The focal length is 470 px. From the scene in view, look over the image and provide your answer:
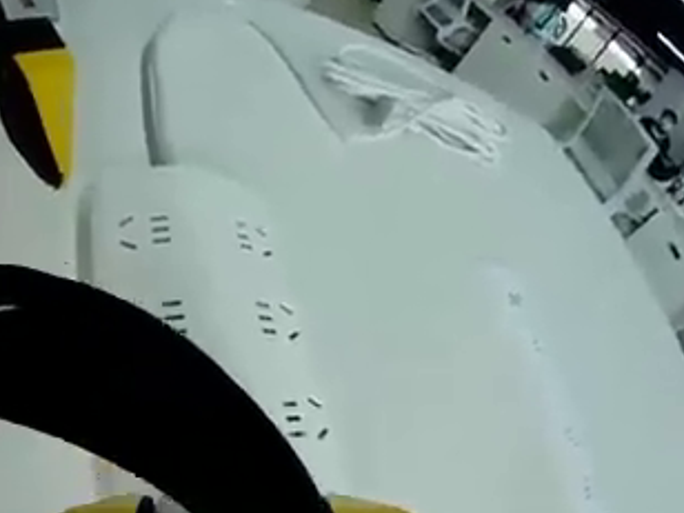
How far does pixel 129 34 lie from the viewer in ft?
1.12

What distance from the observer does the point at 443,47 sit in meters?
3.18

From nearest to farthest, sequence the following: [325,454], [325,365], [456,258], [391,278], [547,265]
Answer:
[325,454], [325,365], [391,278], [456,258], [547,265]

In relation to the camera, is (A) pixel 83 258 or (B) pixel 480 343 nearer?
(A) pixel 83 258

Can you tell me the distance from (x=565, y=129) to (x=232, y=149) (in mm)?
2484

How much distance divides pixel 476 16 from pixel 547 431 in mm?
3367

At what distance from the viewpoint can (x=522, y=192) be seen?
0.56 m

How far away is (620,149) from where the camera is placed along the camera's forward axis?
6.240 ft

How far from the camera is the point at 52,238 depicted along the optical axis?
0.628ft

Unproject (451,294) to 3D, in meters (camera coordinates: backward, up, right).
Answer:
(-0.334, -0.026, 0.080)

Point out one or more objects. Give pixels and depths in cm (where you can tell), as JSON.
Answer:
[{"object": "white cord", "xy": [409, 101]}, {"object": "power strip", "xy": [220, 298], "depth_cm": 18.5}, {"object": "white counter", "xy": [576, 503], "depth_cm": 28.0}]

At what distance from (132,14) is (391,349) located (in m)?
0.37

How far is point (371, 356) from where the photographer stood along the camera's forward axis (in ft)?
0.84

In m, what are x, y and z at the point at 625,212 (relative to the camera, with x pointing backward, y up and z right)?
(-1.969, 0.234, 1.388)

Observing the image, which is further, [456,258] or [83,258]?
[456,258]

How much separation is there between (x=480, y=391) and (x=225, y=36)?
0.38 meters

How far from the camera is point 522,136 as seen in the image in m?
0.75

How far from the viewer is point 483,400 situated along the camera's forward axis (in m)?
0.28
